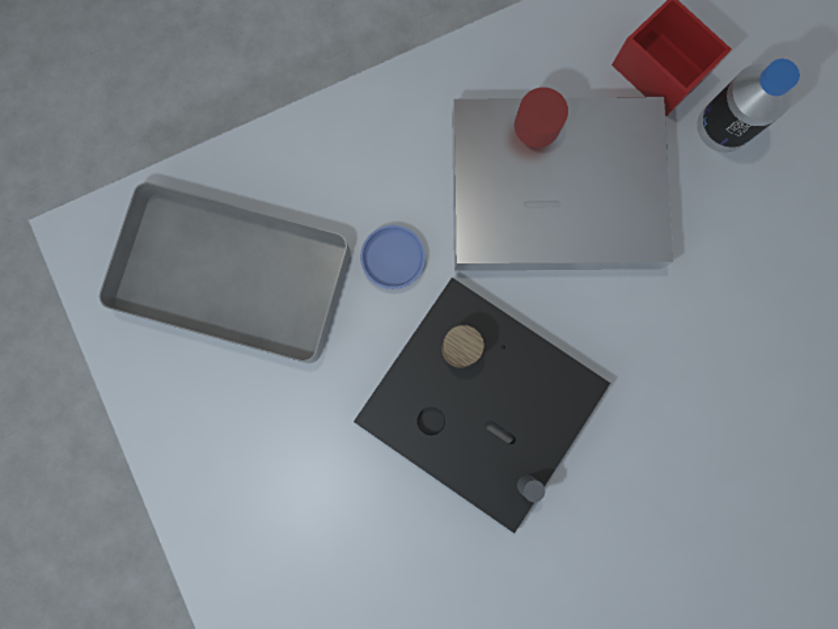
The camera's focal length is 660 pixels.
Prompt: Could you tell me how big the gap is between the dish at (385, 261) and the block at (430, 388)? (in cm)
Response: 2.9

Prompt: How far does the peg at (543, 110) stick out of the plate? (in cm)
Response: 3.5

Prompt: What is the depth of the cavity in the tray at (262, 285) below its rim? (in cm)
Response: 3.3

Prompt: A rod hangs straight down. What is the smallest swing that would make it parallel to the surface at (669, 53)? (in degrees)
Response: 89

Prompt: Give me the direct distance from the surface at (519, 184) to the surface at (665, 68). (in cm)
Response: 22.0

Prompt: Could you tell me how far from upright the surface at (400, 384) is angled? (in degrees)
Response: 90

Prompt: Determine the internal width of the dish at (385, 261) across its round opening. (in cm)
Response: 6.2

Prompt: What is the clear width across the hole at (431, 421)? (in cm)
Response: 2.8

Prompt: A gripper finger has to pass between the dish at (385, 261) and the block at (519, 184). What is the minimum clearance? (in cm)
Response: 3.0

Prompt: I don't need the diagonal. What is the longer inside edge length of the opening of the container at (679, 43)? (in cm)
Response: 7.5

